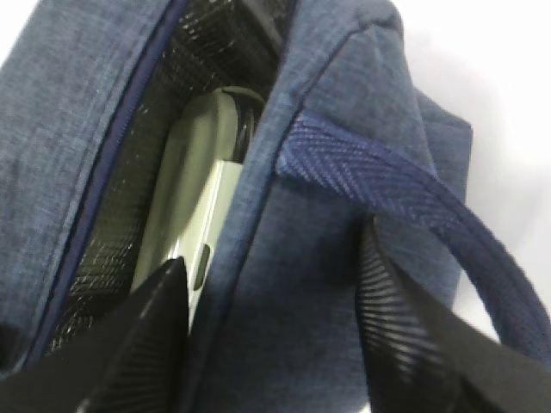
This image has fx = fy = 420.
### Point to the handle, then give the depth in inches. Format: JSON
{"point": [405, 194], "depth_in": 4.1}

